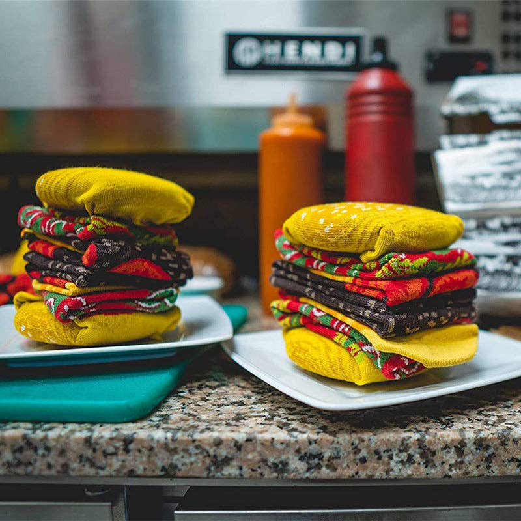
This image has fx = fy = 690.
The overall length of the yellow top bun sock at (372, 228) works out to 11.0 cm.
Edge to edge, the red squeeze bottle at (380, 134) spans 6.2 cm.
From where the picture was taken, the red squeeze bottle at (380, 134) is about 64.0 cm away.
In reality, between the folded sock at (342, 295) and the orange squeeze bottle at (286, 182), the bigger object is the orange squeeze bottle.
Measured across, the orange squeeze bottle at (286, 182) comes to 6.0 cm.
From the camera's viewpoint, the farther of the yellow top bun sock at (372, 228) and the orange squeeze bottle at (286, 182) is the orange squeeze bottle.
